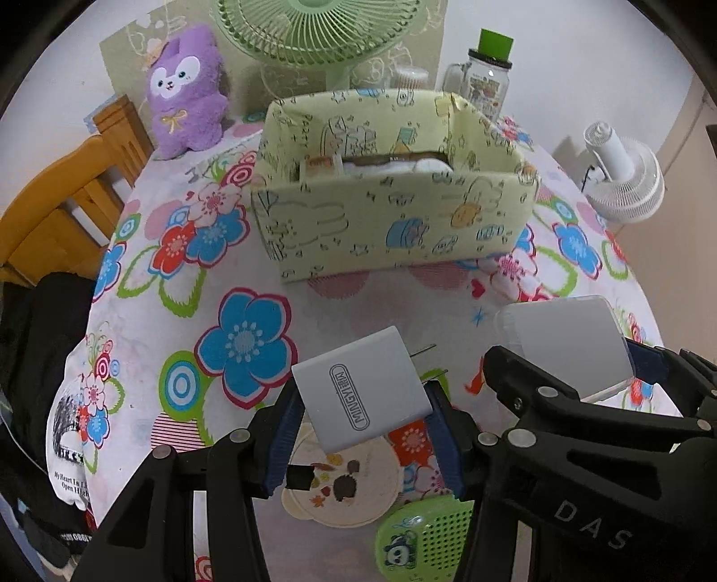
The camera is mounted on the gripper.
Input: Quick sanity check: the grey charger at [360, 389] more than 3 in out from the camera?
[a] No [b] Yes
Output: b
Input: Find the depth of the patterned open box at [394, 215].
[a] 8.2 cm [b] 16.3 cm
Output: b
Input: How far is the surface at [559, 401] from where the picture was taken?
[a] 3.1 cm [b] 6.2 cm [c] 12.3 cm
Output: b
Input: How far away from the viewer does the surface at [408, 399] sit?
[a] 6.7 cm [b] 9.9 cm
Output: b
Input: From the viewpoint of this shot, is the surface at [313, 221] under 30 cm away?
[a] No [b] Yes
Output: b
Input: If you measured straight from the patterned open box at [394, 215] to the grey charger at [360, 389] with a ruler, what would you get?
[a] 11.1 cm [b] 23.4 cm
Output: a
